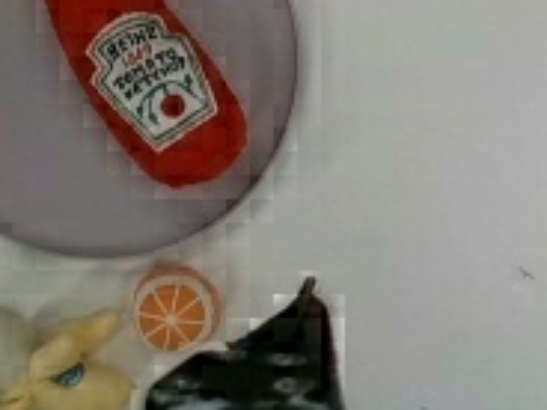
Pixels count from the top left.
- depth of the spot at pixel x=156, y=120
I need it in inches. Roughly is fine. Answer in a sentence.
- The camera sees the spot at pixel x=156, y=120 at a depth of 20 in.
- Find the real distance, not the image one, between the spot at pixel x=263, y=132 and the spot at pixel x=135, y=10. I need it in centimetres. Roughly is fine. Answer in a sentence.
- The spot at pixel x=135, y=10 lies at a distance from the spot at pixel x=263, y=132 of about 11 cm.
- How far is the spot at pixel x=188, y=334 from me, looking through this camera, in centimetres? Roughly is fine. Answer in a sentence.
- Relative to the camera, the spot at pixel x=188, y=334 sits at a depth of 56 cm.
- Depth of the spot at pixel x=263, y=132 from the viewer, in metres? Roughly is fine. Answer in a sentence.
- In this image, the depth of the spot at pixel x=263, y=132 is roughly 0.57 m.
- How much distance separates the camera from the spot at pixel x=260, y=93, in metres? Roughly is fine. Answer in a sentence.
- The spot at pixel x=260, y=93 appears at a camera distance of 0.56 m.
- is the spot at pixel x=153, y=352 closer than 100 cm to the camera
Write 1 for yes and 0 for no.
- 1
